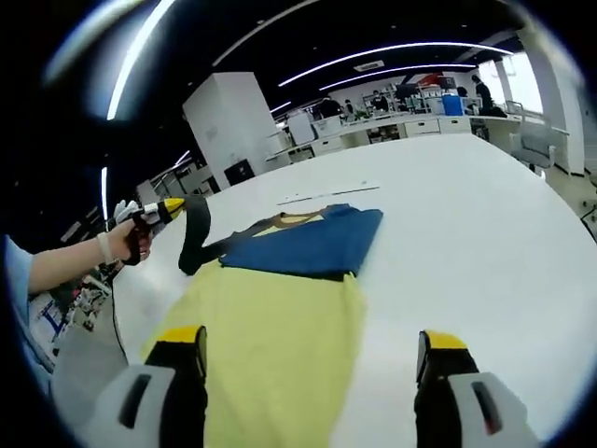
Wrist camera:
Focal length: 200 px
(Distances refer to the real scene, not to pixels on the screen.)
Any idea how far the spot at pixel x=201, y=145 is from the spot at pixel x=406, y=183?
3.449 meters.
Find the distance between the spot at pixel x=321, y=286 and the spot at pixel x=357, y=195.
0.249 meters.
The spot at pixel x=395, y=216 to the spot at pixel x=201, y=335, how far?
0.293 meters.
